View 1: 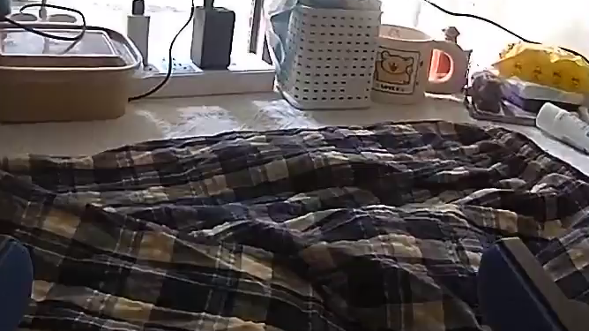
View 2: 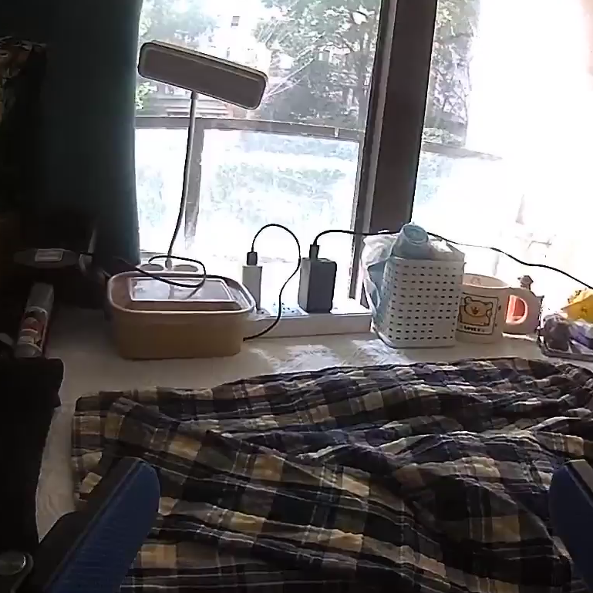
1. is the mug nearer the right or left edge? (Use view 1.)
right
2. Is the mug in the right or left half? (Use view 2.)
right
